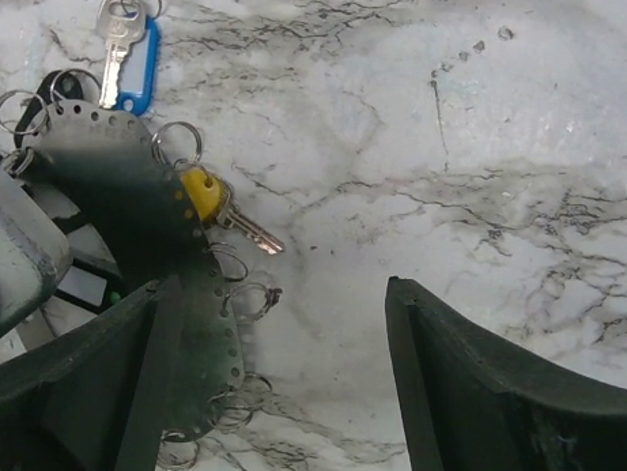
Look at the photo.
the surface at column 174, row 218 camera distance (m):
0.24
estimated depth of the surface at column 237, row 27 (m):
0.24
range to the surface at column 597, row 345 (m):
0.24
the surface at column 138, row 4 camera distance (m):
0.24
the surface at column 237, row 317 depth estimate (m):
0.26
the surface at column 513, row 424 camera range (m):
0.06
est. distance the surface at column 513, row 424 to the surface at column 22, row 306 (m):
0.14
sensor-to-surface at column 22, row 306 distance (m):
0.15
